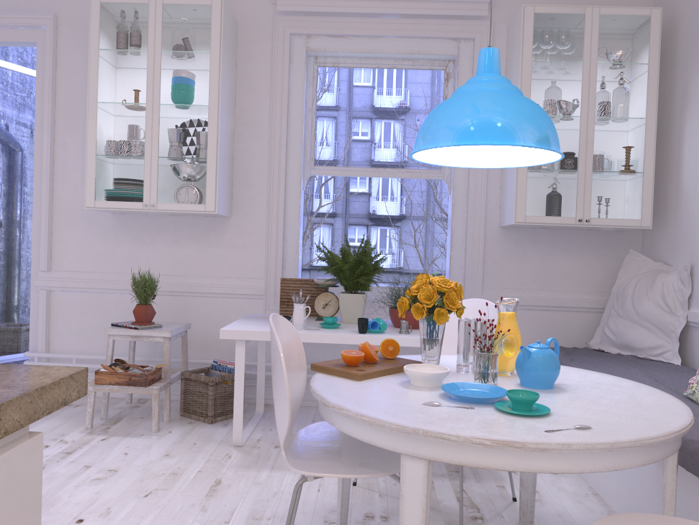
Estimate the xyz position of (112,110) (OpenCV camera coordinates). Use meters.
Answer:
(-1.44, -0.93, 3.70)

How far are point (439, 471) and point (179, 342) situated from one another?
205 cm

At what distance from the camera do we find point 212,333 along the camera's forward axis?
4.10 meters

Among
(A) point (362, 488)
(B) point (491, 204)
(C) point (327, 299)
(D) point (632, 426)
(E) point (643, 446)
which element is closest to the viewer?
(E) point (643, 446)

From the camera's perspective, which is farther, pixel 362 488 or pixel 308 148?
pixel 308 148

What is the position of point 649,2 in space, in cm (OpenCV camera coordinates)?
(197, -170, 397)

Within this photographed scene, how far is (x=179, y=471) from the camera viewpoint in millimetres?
2786

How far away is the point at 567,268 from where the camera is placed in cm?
402

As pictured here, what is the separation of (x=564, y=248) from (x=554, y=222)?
46 centimetres

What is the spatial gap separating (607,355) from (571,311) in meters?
0.53

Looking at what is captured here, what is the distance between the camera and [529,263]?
403cm

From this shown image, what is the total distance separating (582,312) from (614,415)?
8.33 feet

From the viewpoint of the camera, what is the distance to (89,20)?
4087mm

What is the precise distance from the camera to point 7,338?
4.95 m

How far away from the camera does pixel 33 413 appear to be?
82cm

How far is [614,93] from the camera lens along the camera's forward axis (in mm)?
3599

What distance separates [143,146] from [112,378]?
1391 mm

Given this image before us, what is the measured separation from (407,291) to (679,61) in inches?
102

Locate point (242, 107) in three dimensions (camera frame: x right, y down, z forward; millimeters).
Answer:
(-718, -1039, 4067)

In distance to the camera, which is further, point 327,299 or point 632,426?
point 327,299

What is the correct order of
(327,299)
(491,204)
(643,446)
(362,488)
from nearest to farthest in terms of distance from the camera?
1. (643,446)
2. (362,488)
3. (327,299)
4. (491,204)

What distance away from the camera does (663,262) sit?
371 centimetres
